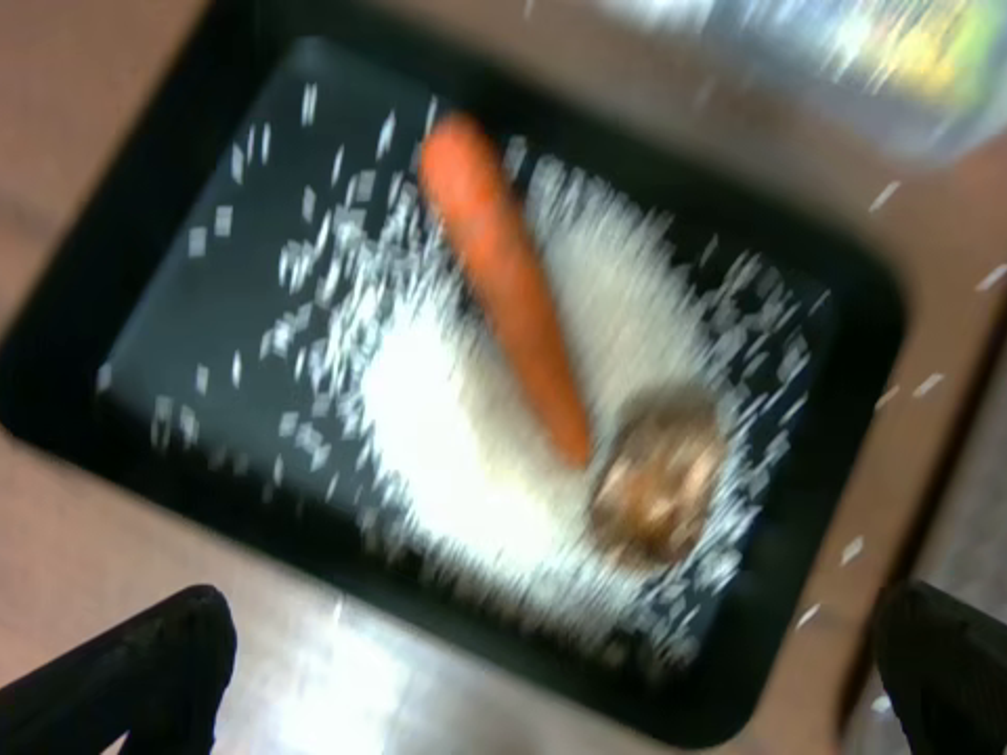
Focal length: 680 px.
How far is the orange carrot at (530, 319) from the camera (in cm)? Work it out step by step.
Physical size: about 12.8 cm
Edge pixels: (436, 124), (591, 443)
Apparent size = sqrt((591 - 436)^2 + (443 - 124)^2) = 355 px
Distance = focal length * physical size / apparent size = 680 * 12.8 / 355 = 24.5 cm
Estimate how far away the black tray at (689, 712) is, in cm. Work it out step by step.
Physical size: about 27.6 cm
Edge pixels: (105, 180), (825, 522)
Apparent size = sqrt((825 - 105)^2 + (522 - 180)^2) = 797 px
Distance = focal length * physical size / apparent size = 680 * 27.6 / 797 = 23.5 cm
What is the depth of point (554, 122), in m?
0.256
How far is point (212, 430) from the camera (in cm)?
25.3
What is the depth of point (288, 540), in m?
0.252
